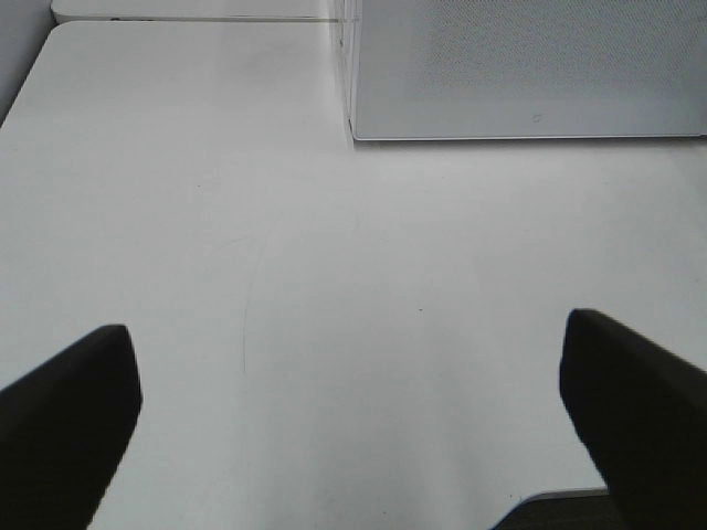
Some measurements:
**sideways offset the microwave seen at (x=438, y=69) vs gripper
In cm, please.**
right by 7.9

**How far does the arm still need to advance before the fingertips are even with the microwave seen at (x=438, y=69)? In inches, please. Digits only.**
15.0

